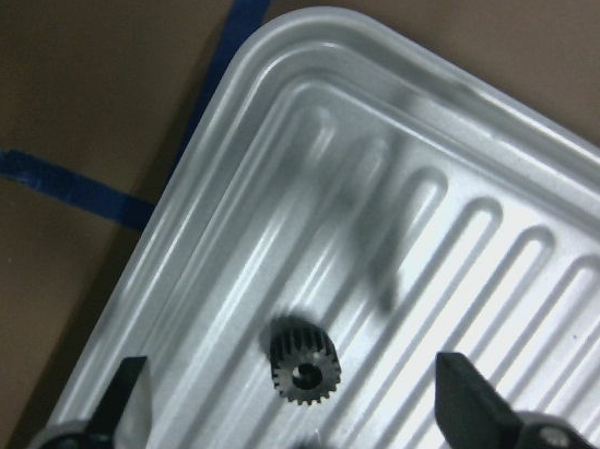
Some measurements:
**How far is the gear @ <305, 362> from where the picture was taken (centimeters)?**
About 15.6 cm.

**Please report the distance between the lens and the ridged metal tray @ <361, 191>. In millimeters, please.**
155 mm.

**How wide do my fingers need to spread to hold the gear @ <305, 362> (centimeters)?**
Roughly 2.0 cm.

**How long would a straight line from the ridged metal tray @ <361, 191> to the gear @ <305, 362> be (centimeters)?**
Just about 5.5 cm.

